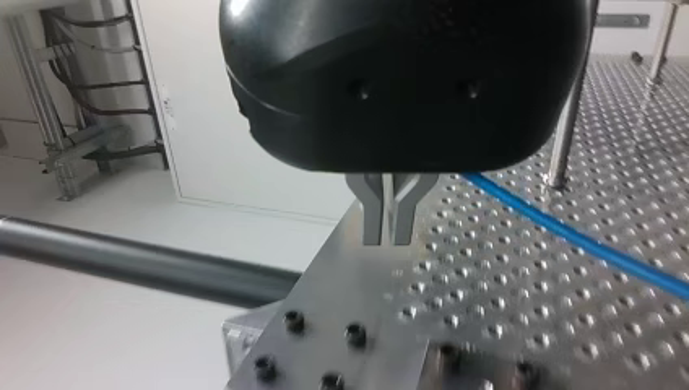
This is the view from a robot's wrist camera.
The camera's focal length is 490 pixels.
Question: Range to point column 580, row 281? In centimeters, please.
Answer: 25.8 cm

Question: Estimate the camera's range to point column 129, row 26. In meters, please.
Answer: 1.723 m

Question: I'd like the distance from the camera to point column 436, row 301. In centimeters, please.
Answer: 24.7 cm

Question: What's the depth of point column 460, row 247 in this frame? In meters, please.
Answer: 0.287 m

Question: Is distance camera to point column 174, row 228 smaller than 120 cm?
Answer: no

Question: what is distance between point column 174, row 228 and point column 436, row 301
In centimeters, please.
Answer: 148.0 cm

